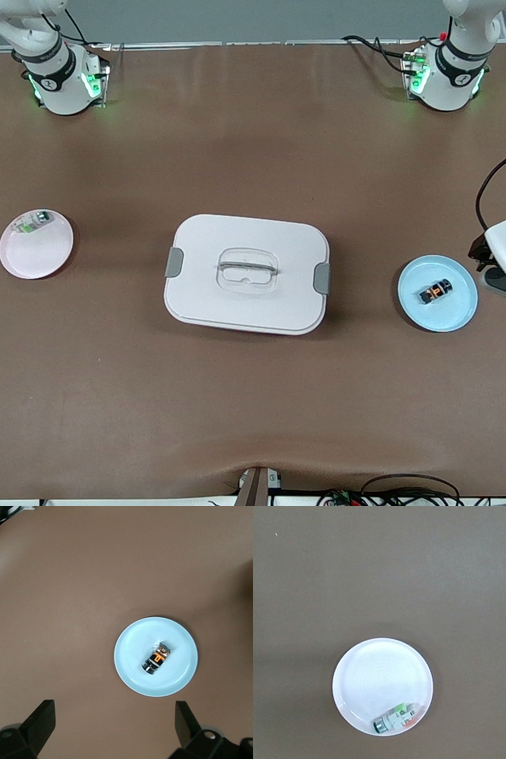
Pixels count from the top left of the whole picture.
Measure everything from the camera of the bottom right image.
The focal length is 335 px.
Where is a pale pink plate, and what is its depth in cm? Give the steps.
Position in the image: (379, 671)
Edge pixels: (332, 687), (433, 687)
Apparent size = 433 - 332 = 101 px
Actual size ~ 18.5 cm
Depth = focal length * actual size / apparent size = 335 * 18.5 / 101 = 61.4 cm
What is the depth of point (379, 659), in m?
0.616
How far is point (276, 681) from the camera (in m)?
0.627
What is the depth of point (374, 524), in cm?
59.1
